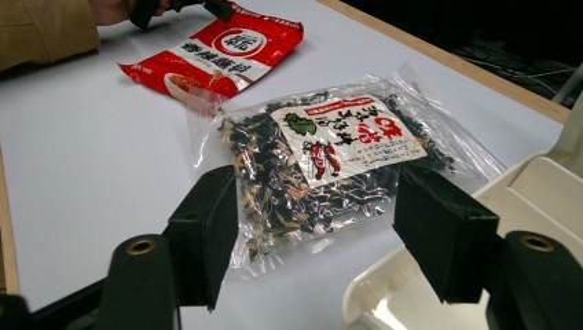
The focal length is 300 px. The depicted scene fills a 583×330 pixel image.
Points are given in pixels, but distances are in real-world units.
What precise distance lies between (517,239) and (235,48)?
16.24 inches

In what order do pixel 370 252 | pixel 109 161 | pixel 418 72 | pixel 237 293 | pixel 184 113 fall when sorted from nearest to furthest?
pixel 237 293
pixel 370 252
pixel 109 161
pixel 184 113
pixel 418 72

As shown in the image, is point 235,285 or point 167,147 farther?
point 167,147

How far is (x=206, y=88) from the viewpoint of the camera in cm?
33.5

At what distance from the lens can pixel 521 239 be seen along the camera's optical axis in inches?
2.57

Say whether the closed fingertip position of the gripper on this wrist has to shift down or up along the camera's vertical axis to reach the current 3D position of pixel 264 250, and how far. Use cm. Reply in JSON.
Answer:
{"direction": "down", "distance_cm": 5.2}

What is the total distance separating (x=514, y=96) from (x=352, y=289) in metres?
0.38

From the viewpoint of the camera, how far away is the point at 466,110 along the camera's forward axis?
1.126ft

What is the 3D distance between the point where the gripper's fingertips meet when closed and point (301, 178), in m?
0.13

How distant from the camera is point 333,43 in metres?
0.45

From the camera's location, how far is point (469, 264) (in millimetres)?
71

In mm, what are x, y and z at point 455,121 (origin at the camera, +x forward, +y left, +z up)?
(326, -181, 49)

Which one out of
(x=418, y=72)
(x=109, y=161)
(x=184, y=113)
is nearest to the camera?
(x=109, y=161)

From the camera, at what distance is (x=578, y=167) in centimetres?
20.8

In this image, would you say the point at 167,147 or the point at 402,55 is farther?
the point at 402,55

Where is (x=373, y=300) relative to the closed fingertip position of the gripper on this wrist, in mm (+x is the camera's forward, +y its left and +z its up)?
(75, -43, -77)

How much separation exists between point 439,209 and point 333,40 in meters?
0.43

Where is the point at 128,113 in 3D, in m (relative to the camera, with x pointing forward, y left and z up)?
(0.333, 0.182, 0.059)

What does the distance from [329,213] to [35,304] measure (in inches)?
8.36

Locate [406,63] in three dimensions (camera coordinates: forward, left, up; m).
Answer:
(0.367, -0.143, 0.126)

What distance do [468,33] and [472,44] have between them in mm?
86

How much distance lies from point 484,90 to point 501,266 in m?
0.39

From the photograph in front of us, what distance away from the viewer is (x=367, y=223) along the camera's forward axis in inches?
9.56

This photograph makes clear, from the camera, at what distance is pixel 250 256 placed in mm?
212

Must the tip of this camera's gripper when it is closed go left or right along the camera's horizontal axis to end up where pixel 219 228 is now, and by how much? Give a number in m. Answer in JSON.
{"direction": "left", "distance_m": 0.028}

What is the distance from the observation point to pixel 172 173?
27.7 cm

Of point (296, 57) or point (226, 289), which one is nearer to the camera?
point (226, 289)
